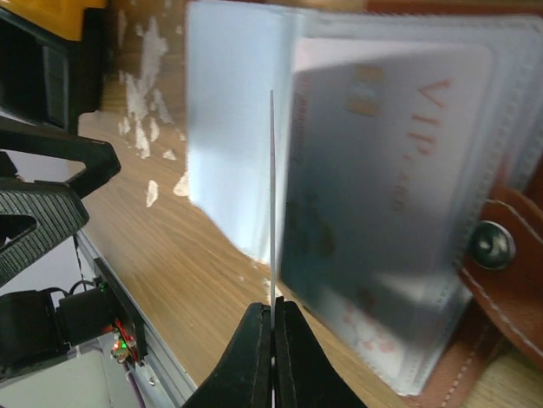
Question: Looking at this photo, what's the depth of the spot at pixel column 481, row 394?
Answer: 8.8 centimetres

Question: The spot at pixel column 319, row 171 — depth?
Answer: 10.0 centimetres

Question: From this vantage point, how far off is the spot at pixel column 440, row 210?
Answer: 7.4 centimetres

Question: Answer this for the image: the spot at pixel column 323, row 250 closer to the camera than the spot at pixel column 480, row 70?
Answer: no

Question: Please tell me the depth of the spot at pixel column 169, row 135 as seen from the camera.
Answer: 21.1 centimetres

